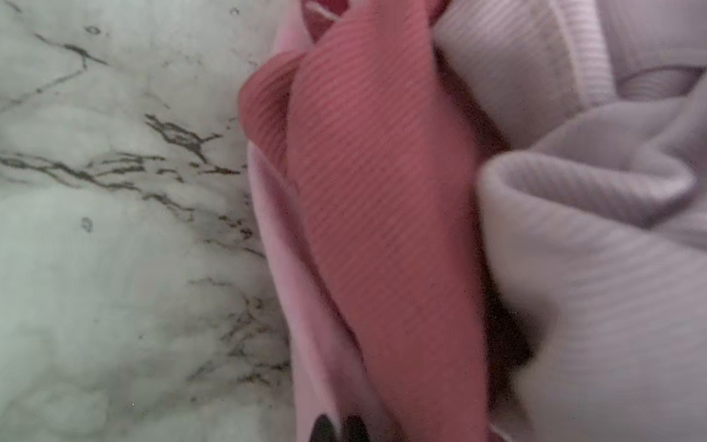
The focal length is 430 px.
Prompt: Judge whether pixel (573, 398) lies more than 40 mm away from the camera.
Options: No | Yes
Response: Yes

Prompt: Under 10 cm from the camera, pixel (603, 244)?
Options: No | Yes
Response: Yes

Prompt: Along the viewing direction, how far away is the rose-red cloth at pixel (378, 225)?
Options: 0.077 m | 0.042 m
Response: 0.077 m

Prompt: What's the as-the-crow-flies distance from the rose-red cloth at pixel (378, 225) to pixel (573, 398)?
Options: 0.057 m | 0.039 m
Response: 0.039 m

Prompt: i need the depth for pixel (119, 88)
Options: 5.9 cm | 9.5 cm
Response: 9.5 cm

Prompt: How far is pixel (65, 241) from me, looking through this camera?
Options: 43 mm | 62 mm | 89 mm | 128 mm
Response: 89 mm

